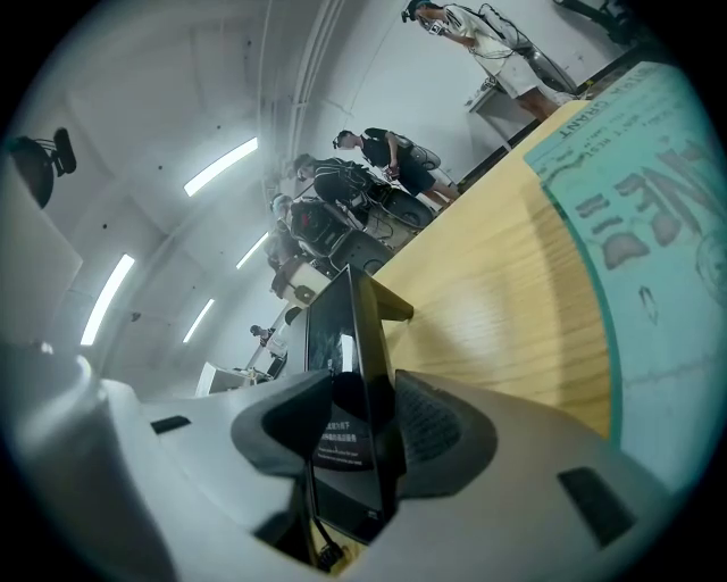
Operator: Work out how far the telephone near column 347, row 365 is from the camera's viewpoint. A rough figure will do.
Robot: approx. 0.1m
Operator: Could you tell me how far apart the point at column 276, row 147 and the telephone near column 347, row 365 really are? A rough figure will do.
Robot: approx. 3.9m
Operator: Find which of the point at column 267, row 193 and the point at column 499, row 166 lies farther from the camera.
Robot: the point at column 267, row 193
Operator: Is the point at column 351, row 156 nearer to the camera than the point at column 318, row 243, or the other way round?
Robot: the point at column 318, row 243
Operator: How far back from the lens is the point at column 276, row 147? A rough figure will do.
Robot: approx. 2.4m
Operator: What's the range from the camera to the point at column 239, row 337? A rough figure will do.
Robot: approx. 3.9m
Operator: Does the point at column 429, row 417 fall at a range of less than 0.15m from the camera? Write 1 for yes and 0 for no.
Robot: 1
